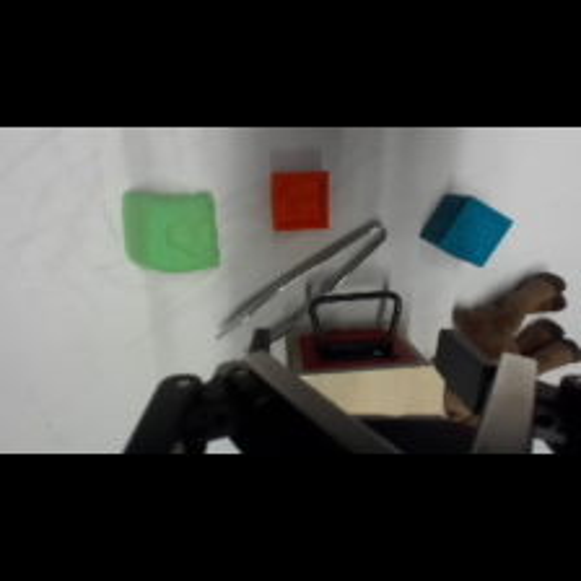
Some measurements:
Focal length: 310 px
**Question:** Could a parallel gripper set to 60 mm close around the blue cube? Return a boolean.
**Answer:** False

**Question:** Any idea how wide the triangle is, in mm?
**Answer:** Just about 93 mm.

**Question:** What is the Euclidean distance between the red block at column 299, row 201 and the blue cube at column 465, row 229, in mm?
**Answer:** Approximately 183 mm.

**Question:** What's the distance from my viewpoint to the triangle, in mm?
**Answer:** Somewhere near 316 mm.

